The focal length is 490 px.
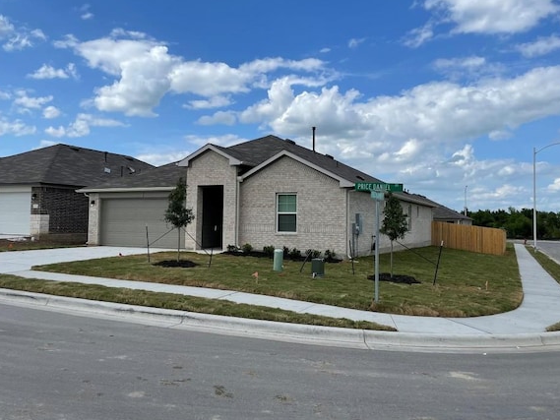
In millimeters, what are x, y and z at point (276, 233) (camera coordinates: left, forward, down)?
(151, 19200, 930)

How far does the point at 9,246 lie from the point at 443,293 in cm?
1784

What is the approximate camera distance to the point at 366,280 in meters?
13.2

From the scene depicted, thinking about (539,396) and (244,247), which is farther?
(244,247)

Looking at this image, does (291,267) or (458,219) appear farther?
(458,219)

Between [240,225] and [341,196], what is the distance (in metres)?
4.45

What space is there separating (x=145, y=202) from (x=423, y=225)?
18187mm

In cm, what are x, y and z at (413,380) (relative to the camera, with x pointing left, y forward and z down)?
(-157, 569, 199)

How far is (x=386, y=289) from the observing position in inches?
457

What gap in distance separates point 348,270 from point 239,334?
820 cm

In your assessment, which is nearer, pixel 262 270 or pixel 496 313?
pixel 496 313

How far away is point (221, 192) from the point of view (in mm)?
22279

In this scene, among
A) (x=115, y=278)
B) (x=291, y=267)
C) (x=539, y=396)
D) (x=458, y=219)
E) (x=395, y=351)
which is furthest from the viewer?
(x=458, y=219)

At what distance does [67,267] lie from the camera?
46.6 ft

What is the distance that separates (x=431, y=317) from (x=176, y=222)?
9.22 metres

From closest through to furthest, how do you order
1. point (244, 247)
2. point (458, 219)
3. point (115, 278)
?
point (115, 278) → point (244, 247) → point (458, 219)

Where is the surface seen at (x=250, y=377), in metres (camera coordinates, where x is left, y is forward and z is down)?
(0.34, 5.59, 1.91)

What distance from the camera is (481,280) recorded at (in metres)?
14.9

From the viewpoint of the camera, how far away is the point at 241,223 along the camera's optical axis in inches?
787

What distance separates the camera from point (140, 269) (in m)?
14.1

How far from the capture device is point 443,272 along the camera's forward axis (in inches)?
639

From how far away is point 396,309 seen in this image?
944cm

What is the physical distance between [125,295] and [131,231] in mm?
13575
